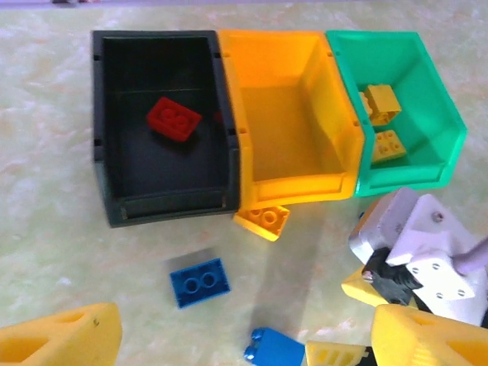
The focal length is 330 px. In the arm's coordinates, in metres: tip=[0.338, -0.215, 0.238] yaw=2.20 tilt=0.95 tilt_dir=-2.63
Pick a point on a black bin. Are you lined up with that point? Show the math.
Black bin: at (102, 124)
Going straight down, the gripper lands at: (203, 331)
Error right in the picture ≈ -0.100 m
Error up in the picture ≈ 0.153 m
Picture right, in the arm's axes = (cos(yaw), sin(yaw)) = (cos(2.20), sin(2.20)) = (-0.589, 0.808)
Picture up, in the arm's axes = (-sin(yaw), cos(yaw)) = (-0.808, -0.589)
Move = error right × picture right + error up × picture up = -0.100 × (-0.589, 0.808) + 0.153 × (-0.808, -0.589) = (-0.065, -0.171) m
Goal = tip + move = (0.338, -0.215) + (-0.065, -0.171) = (0.273, -0.386) m
Length of the move = √((-0.065)² + (-0.171)²) = 0.183 m
Lined up (within 0.02 m)? 0.183 ≥ 0.02, so no
